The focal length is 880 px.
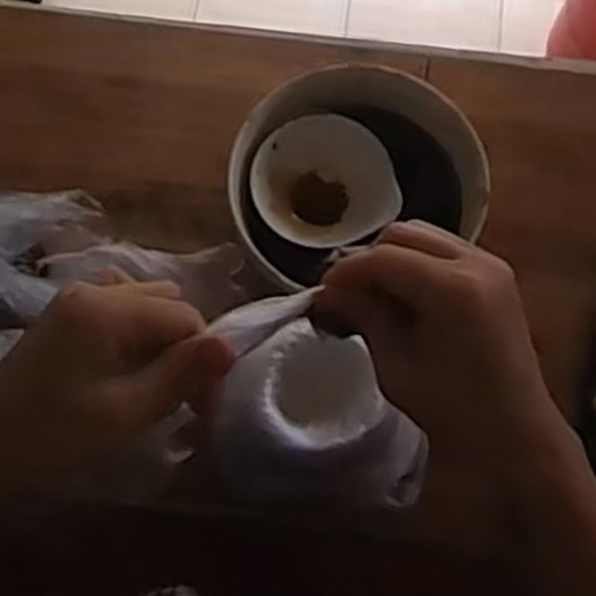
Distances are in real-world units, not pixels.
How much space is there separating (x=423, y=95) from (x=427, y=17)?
1133 mm

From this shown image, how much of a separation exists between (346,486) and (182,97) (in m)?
0.37

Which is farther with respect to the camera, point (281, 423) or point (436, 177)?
point (436, 177)

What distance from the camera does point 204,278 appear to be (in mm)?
665

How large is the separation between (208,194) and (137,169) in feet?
0.23

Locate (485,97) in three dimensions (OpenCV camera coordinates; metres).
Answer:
(0.156, -0.168, 0.731)

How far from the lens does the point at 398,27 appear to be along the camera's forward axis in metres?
1.67

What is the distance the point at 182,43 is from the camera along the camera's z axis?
0.77 meters

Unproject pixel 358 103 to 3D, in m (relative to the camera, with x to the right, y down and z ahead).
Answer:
(0.043, -0.140, 0.632)

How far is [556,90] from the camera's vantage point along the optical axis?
0.72m

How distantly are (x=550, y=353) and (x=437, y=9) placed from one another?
1.19m

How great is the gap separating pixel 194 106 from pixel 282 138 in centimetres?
13.3

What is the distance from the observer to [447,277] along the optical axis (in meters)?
0.37

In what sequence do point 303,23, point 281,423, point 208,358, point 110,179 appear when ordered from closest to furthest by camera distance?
point 208,358 < point 281,423 < point 110,179 < point 303,23

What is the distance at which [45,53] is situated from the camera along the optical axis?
76.8 cm

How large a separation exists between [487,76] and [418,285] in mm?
409

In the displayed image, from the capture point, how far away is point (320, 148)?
665 millimetres

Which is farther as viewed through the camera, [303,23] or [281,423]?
[303,23]

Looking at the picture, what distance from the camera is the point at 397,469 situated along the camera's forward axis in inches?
24.73

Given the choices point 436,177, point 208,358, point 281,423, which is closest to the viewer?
point 208,358

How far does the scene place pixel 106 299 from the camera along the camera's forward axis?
1.168 ft

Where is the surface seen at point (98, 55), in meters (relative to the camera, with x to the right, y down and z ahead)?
(-0.178, -0.216, 0.770)

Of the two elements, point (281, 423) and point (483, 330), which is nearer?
point (483, 330)
